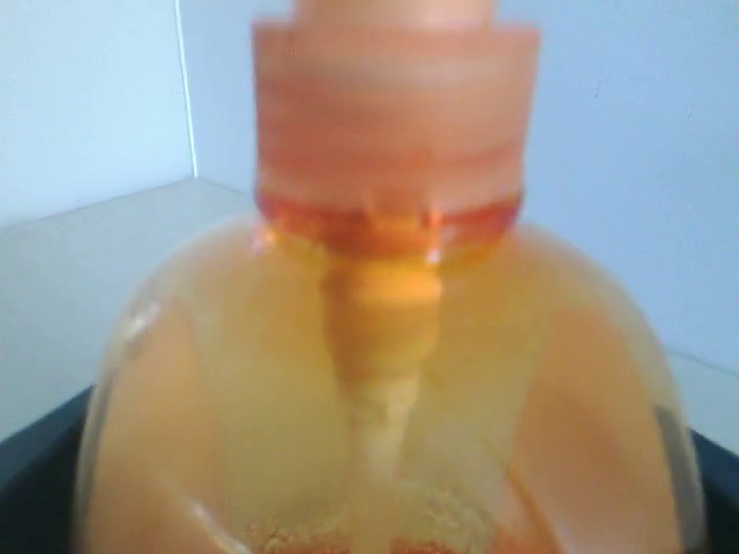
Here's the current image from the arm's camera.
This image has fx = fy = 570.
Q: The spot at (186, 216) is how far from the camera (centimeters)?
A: 64.5 cm.
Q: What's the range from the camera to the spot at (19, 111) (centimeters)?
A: 58.6 cm.
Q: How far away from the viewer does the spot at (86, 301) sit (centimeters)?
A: 47.4 cm.
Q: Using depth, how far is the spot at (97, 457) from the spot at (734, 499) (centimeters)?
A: 8.5 cm.
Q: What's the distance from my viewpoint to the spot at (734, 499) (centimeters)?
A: 7.2 cm.
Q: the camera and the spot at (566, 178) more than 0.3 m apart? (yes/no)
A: Yes.
